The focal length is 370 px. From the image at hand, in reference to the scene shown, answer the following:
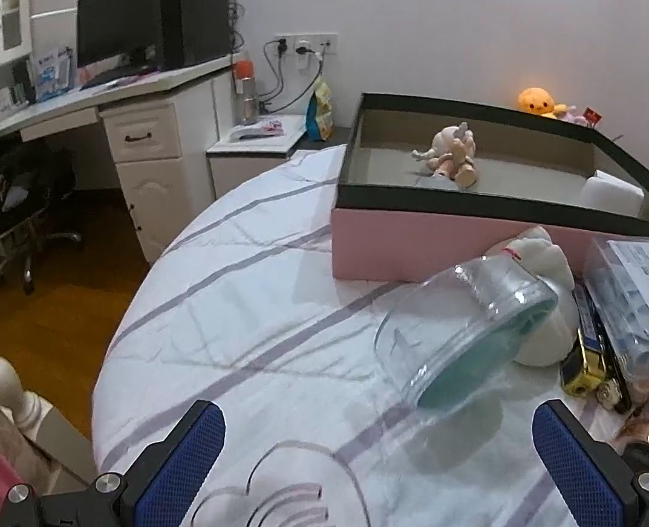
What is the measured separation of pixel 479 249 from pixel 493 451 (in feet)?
0.363

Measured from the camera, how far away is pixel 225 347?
0.578 feet

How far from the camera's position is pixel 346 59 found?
1.290m

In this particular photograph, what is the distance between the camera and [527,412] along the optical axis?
137 mm

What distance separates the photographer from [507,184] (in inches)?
12.42

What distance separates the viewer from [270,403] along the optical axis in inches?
5.91

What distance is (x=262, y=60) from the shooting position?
1338 mm

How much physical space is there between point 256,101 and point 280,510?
1480mm

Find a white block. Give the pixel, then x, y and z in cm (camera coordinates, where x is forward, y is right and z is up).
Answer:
(611, 191), at (20.0, 19.7, 5.6)

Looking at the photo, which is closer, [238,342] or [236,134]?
[238,342]

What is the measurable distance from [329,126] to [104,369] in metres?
1.308

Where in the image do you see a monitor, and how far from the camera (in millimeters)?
(118, 25), 1163 millimeters

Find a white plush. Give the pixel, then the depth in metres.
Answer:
(560,326), 0.138 metres

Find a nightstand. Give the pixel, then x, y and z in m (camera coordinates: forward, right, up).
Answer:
(257, 146), at (1.201, -0.230, 0.393)

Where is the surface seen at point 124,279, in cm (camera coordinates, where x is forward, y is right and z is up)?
(138.0, -82.9, -4.9)

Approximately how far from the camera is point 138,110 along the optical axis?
99.1 centimetres

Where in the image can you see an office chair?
(22,200)

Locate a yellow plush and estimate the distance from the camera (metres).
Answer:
(539, 101), 1.046 metres

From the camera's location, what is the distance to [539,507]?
0.332 feet

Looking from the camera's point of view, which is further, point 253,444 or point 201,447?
point 253,444

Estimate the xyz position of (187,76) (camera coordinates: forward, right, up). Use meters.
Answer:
(1.008, -0.441, 0.585)

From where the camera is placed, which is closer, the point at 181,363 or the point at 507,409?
the point at 507,409

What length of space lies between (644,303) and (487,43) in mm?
1380
